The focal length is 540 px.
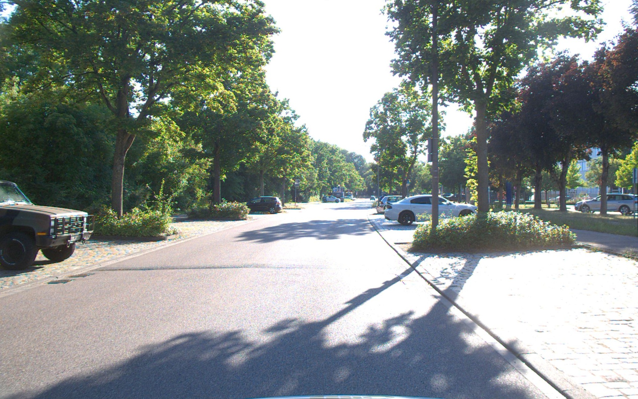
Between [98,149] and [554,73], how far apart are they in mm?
30819

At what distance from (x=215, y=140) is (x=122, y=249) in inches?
860

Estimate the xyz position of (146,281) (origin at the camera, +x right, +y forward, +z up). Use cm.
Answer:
(-344, 1040, -157)

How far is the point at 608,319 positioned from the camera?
21.6 ft

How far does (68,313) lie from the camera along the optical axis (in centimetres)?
733

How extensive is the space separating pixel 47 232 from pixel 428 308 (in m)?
8.59

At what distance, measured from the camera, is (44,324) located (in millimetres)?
6767

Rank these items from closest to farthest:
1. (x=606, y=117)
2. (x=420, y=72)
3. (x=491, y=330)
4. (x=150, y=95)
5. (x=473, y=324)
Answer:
(x=491, y=330) → (x=473, y=324) → (x=420, y=72) → (x=150, y=95) → (x=606, y=117)

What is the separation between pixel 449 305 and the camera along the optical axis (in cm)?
794

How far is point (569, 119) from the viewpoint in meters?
32.6

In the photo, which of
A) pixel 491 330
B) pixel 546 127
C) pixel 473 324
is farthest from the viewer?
pixel 546 127

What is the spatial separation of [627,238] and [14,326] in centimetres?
1569

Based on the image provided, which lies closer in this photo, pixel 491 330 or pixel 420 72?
pixel 491 330

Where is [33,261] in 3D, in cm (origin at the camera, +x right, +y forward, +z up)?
(-634, 1169, -135)

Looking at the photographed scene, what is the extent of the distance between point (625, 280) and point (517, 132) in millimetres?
35877

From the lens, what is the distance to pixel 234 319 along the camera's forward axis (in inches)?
272

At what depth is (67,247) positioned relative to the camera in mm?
13374

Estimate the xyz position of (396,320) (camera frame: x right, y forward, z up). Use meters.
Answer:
(0.92, 6.83, -1.51)

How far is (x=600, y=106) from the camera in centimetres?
3040

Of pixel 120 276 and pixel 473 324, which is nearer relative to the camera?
pixel 473 324

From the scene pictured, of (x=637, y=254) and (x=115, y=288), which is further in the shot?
(x=637, y=254)

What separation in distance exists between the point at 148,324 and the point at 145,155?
31.5 m

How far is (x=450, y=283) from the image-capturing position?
9.71 metres
